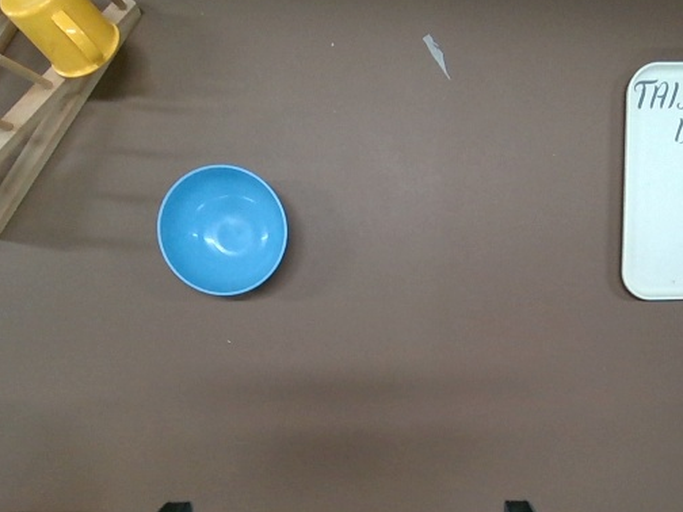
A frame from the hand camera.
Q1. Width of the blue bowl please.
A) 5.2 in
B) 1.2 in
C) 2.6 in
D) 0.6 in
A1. A) 5.2 in

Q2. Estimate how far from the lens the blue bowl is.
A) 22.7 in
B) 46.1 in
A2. A) 22.7 in

